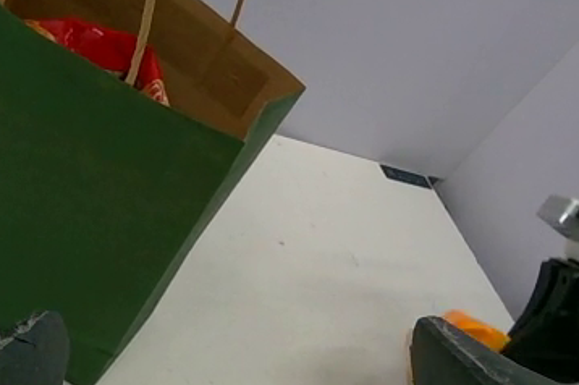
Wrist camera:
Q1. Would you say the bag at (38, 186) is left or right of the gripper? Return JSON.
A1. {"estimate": "left"}

